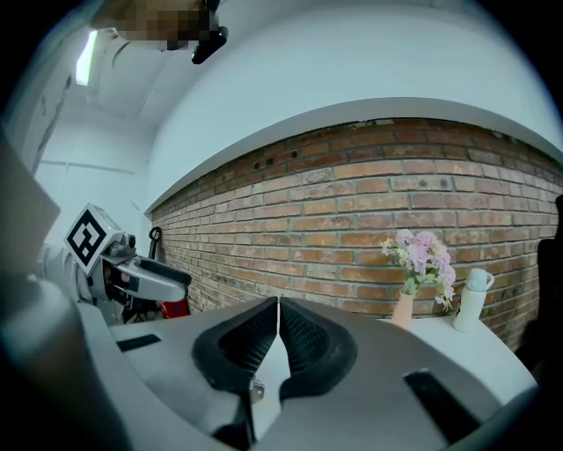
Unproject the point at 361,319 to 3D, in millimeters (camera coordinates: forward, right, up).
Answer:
(67, 51, -57)

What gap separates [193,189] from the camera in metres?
0.877

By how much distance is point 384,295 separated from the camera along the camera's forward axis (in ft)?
1.122

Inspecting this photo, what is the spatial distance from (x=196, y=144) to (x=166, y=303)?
4.099 ft

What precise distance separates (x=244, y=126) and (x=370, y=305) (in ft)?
2.635

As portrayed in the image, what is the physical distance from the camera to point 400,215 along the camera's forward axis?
328 mm

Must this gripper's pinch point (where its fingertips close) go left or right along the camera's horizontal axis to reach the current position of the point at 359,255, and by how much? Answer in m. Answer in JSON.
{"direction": "right", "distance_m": 0.257}

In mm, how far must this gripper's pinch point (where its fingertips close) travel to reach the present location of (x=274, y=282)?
468

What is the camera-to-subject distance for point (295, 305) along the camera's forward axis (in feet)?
0.306

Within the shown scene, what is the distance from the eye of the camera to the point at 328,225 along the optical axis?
1.439 ft

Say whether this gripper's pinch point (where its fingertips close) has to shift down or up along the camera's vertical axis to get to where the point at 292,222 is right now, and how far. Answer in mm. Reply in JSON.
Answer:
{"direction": "up", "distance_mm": 76}

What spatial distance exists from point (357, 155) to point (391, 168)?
0.392 ft

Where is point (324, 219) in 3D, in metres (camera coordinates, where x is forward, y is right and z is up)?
(0.446, 0.146, 0.030)

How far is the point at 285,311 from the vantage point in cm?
9.5

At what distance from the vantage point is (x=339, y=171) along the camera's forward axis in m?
0.417

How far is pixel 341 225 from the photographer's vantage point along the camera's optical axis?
418 mm

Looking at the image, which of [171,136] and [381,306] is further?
[171,136]

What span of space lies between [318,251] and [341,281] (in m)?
0.130

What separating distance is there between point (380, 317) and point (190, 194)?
1321 mm

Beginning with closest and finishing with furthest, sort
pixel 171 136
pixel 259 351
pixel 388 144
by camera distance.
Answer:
pixel 259 351 < pixel 388 144 < pixel 171 136

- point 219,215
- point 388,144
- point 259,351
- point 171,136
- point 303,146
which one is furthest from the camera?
point 171,136

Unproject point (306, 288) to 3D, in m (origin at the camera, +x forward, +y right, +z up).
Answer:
(0.472, 0.094, -0.226)

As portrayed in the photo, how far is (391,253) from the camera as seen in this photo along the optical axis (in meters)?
0.286

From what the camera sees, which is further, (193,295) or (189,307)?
(189,307)

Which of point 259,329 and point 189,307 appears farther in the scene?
point 189,307

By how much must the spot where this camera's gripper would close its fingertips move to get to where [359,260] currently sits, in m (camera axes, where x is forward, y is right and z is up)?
(0.282, 0.258, -0.050)

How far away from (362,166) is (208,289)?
3.467 ft
